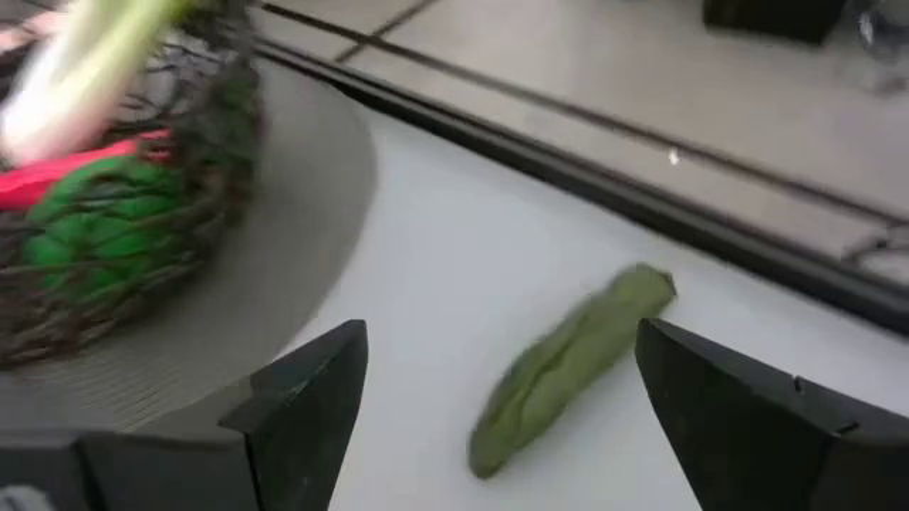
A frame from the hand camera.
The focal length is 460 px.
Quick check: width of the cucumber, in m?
roughly 0.029 metres
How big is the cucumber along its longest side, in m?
roughly 0.126 metres
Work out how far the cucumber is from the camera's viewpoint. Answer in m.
roughly 0.204 metres
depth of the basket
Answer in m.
roughly 0.196 metres
